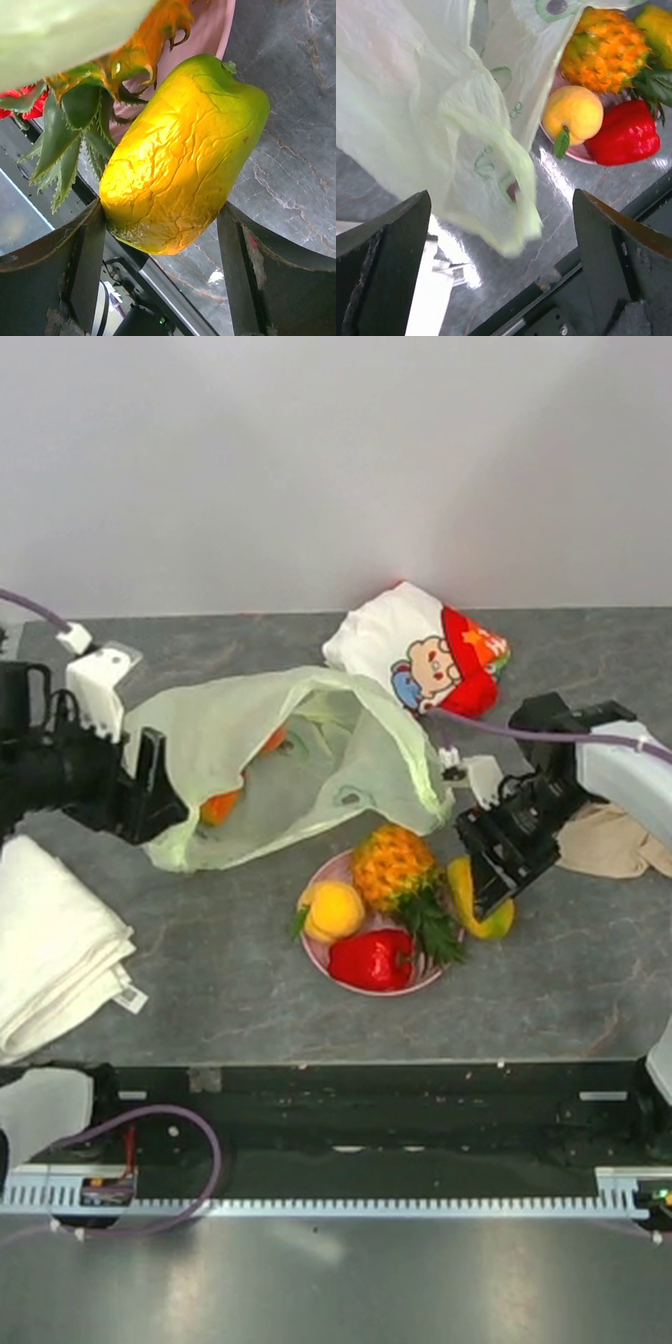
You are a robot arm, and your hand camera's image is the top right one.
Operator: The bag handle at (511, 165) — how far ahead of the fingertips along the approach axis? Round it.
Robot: about 0.03 meters
